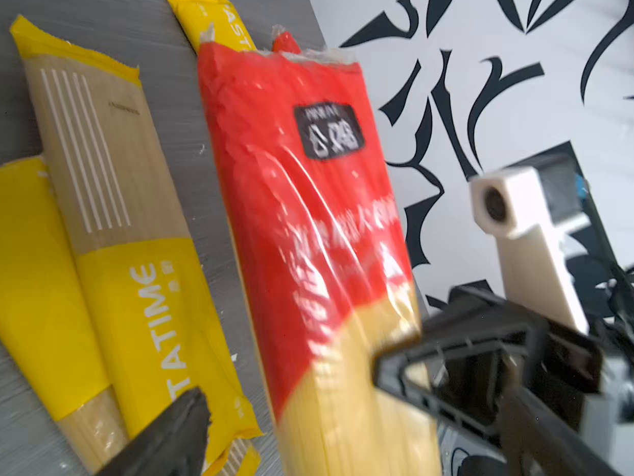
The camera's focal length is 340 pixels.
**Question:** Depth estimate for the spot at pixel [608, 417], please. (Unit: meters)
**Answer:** Approximately 0.143 meters

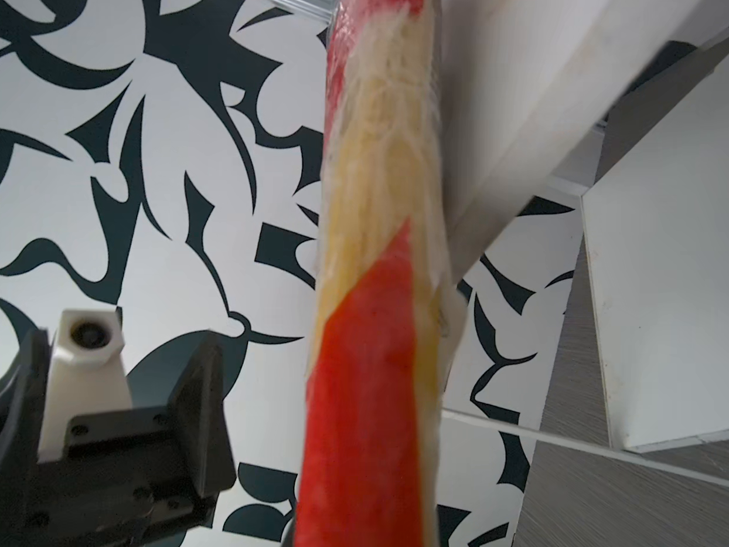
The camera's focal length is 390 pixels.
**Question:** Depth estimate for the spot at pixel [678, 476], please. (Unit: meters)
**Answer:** Approximately 0.345 meters

